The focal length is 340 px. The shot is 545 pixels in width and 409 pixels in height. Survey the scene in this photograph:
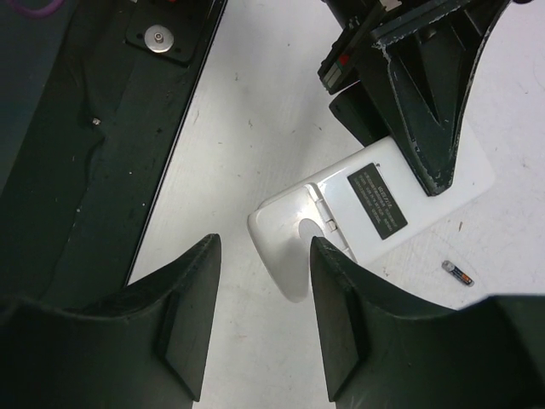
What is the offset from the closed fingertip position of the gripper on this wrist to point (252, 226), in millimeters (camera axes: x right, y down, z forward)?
(-6, -8, 16)

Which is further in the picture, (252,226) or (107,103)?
(107,103)

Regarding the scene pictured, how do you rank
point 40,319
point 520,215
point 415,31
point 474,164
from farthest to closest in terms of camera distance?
point 520,215, point 474,164, point 415,31, point 40,319

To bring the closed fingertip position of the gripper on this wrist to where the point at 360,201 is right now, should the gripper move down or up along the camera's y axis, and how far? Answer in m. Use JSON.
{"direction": "up", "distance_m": 0.020}

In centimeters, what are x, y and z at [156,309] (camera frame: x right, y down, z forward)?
(-2.4, 2.2, 7.0)

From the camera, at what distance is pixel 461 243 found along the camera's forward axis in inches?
15.91

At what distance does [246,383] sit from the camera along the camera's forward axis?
349mm

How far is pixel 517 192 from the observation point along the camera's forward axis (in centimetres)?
42.3

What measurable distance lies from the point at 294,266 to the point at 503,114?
41.6 centimetres

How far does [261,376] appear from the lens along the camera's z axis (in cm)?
35.2

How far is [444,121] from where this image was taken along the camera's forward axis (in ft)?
0.559

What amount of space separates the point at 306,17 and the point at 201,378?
39.1cm

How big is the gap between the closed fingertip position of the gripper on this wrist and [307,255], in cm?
2.8

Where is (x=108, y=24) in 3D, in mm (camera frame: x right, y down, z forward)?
(-167, -185, 342)

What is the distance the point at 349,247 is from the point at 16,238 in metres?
0.320

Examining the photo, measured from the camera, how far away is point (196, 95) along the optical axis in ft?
1.174

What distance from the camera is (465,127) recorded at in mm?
183

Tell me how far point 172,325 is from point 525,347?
68 mm

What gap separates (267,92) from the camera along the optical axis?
1.220 feet

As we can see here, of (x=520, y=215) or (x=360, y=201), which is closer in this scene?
(x=360, y=201)

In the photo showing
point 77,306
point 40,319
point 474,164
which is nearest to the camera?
point 40,319

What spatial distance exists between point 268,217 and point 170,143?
222 mm

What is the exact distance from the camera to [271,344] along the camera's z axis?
1.168 feet

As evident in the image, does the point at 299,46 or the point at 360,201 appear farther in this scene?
the point at 299,46

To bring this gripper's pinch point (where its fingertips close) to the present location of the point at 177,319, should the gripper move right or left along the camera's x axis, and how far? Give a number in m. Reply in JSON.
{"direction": "left", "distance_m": 0.020}

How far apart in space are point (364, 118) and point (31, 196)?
316 mm

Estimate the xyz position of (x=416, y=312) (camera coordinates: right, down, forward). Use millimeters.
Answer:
(30, 22, 68)
